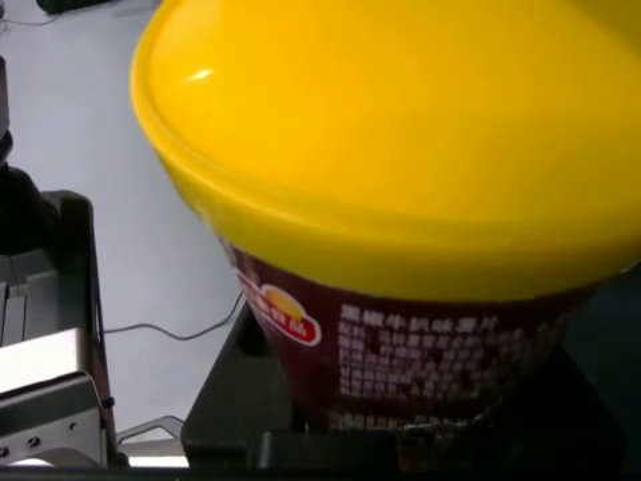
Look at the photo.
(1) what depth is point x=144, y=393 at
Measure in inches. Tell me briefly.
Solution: It's roughly 44.4 in from the lens.
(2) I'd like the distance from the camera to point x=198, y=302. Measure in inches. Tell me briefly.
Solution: Looks like 48.2 in.
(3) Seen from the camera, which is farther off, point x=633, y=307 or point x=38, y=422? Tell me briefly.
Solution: It would be point x=38, y=422.
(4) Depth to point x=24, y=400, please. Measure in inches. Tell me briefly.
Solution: About 16.8 in.
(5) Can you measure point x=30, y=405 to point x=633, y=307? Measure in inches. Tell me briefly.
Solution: About 20.2 in apart.
